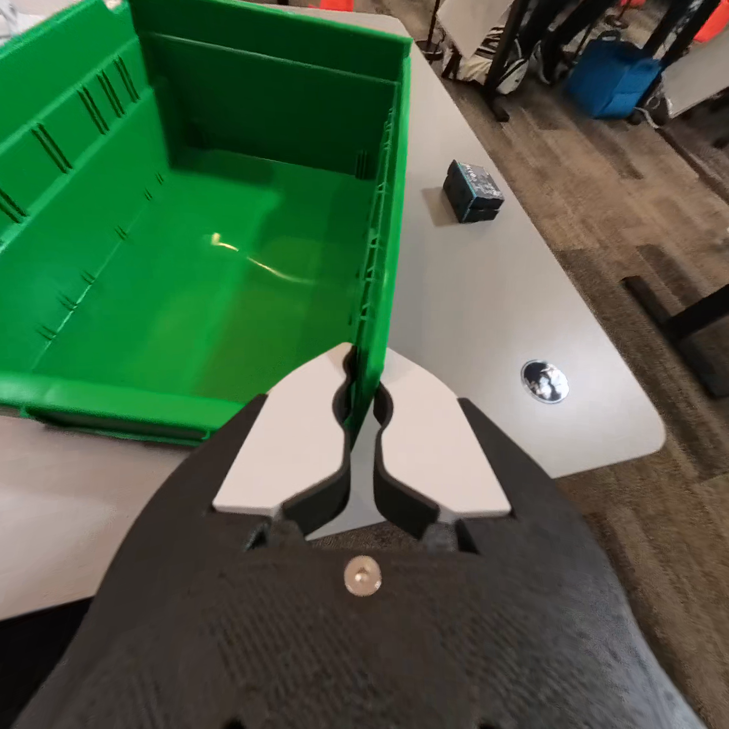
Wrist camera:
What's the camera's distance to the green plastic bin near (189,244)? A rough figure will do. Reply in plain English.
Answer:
The range from the camera to the green plastic bin near (189,244) is 0.24 m.
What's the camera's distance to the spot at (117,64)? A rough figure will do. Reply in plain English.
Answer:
The range from the camera to the spot at (117,64) is 0.21 m.
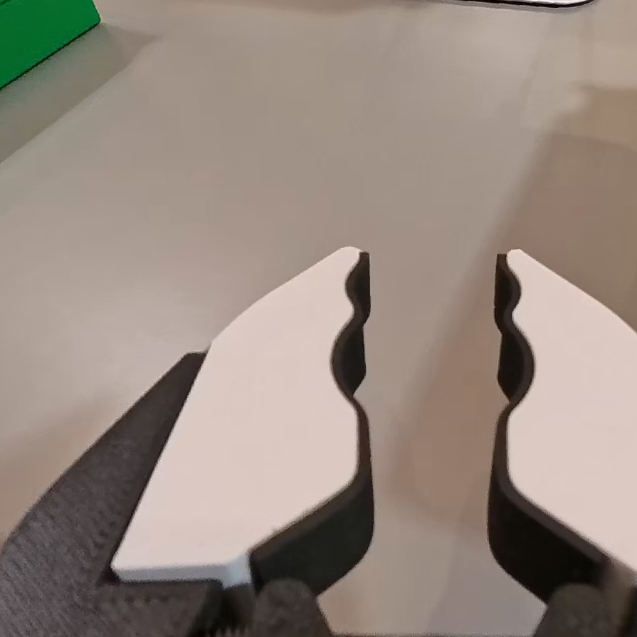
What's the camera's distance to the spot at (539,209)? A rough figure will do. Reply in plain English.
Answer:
The range from the camera to the spot at (539,209) is 0.28 m.
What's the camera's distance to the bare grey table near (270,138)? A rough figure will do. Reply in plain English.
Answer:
The range from the camera to the bare grey table near (270,138) is 0.38 m.
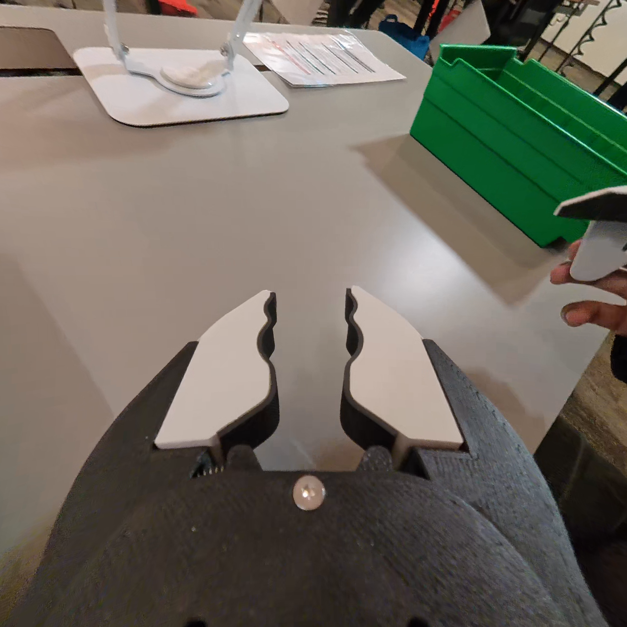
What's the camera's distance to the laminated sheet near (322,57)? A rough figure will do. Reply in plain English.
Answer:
The range from the camera to the laminated sheet near (322,57) is 0.49 m.
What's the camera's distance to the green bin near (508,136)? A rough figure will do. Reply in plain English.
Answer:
The range from the camera to the green bin near (508,136) is 0.31 m.
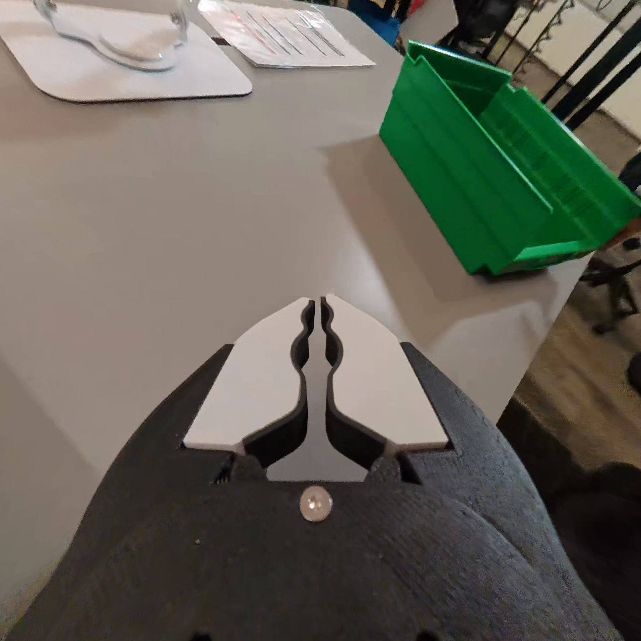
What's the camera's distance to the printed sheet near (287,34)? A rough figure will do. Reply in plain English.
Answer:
The range from the camera to the printed sheet near (287,34) is 0.47 m.
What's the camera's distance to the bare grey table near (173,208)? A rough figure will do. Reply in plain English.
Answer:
The range from the camera to the bare grey table near (173,208) is 0.23 m.
